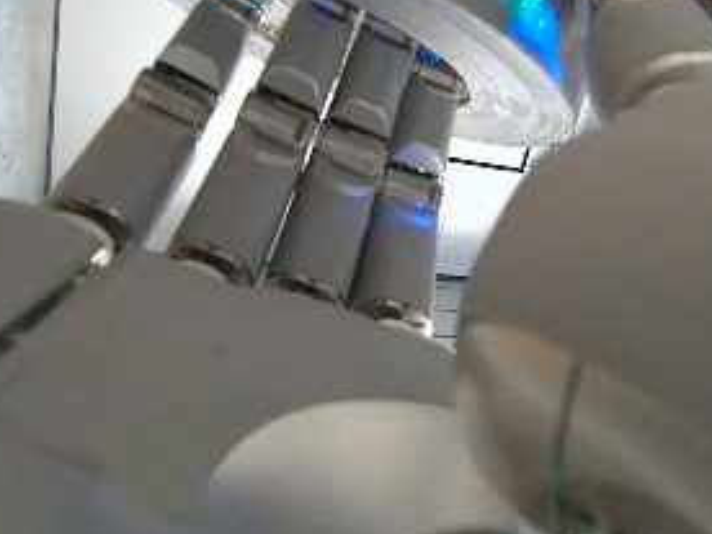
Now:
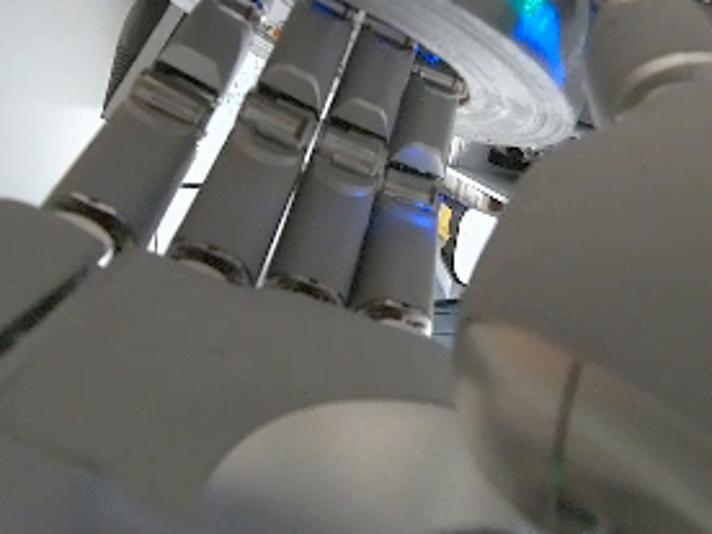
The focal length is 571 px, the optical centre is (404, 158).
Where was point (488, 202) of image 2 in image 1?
hidden
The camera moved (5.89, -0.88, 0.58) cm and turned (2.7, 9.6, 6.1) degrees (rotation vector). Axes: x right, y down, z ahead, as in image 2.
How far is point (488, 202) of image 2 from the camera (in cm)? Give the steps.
Match in image 1: hidden, so can't triangulate
Estimated depth ≈ 258.7 cm
